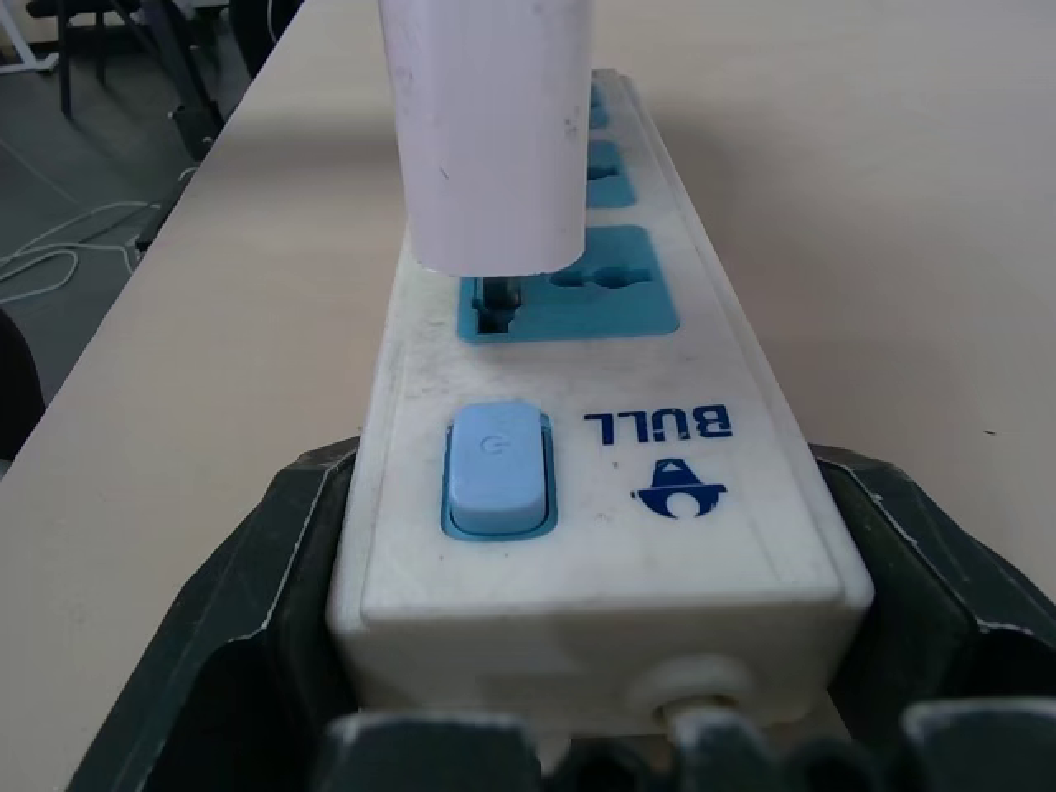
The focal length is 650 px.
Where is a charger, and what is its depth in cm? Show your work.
Location: (487, 132)
Edges: (396, 138), (588, 138)
Span in pixels = 588 − 396 = 192 px
Physical span ≈ 2.1 cm
Distance from the camera = focal length × physical span ÷ span in pixels = 650 × 2.1 ÷ 192 = 7.1 cm
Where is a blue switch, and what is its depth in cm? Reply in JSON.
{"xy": [494, 469], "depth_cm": 7.0}
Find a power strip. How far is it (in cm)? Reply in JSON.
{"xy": [594, 497], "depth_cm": 7.0}
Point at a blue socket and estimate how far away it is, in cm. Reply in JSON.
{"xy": [568, 287], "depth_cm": 9.9}
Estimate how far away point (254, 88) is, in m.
0.302
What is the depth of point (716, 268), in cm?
10.5
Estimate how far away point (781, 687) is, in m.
0.070
